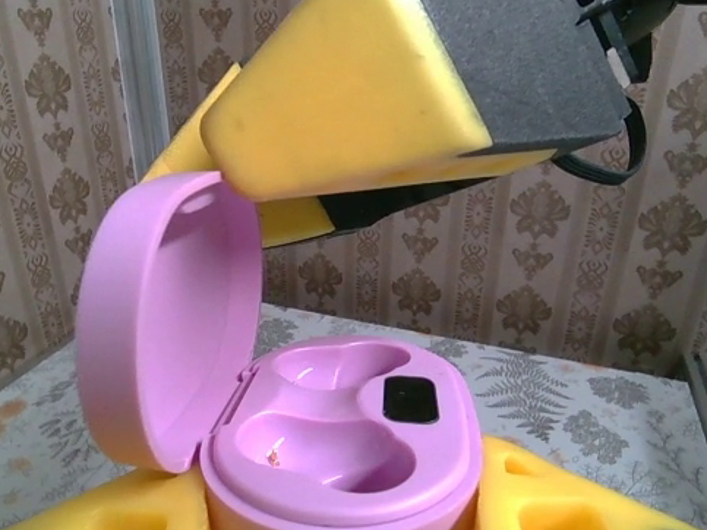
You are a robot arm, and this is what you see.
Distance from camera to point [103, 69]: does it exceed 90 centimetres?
no
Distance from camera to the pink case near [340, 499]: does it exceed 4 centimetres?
yes
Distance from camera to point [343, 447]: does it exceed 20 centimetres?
no
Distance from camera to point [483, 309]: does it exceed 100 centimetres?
no
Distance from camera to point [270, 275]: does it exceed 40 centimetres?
yes
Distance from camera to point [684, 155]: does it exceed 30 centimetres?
yes
